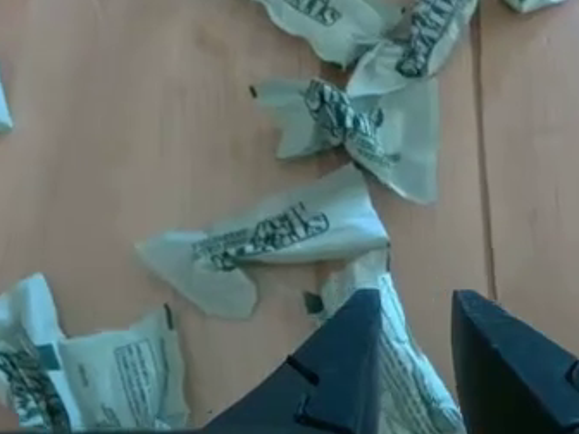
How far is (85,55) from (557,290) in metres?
0.146

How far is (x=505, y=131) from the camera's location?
0.148 metres

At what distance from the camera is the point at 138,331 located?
0.462 ft

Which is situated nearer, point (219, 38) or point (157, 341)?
point (157, 341)

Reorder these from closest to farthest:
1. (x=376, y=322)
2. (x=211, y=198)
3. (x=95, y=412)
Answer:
(x=376, y=322), (x=95, y=412), (x=211, y=198)

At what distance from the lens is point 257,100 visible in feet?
0.497

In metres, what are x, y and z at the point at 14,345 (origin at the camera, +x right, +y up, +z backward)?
(-0.064, -0.030, -0.142)

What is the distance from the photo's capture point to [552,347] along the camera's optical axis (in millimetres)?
76

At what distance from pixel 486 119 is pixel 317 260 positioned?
6.1 centimetres

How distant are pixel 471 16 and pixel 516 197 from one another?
0.058 meters

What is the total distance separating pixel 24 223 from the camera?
0.157m

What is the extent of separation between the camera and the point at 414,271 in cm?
14.0

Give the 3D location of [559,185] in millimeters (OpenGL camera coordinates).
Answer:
(72, 9, -141)

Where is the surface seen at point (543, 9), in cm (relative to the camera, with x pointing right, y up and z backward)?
(7.6, 6.2, -15.8)

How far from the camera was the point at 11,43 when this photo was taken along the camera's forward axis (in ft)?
0.575

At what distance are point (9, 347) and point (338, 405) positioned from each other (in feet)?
0.347

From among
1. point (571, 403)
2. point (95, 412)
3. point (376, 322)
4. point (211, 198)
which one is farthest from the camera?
point (211, 198)

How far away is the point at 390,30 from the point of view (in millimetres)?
158

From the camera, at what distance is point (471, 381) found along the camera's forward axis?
0.088 meters

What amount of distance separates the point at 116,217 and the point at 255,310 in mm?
45

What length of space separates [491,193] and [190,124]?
0.084m

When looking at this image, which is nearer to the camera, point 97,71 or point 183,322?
point 183,322

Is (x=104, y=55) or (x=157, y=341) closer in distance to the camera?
(x=157, y=341)
